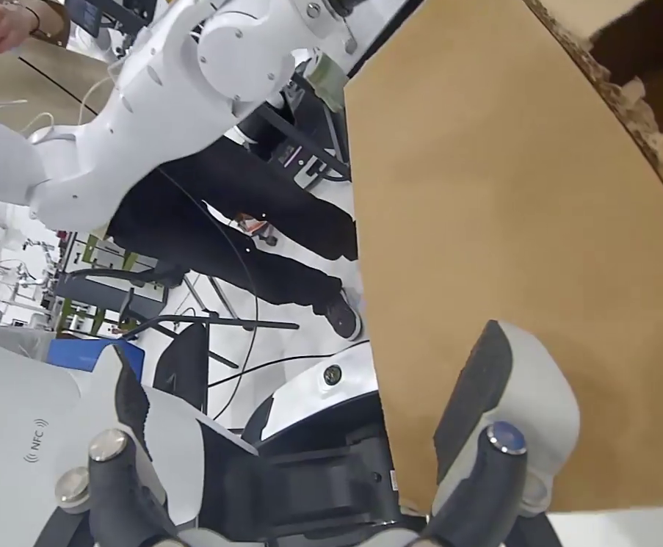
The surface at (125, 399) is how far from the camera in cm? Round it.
9
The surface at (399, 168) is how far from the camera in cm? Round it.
21
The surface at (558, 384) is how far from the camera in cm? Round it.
8
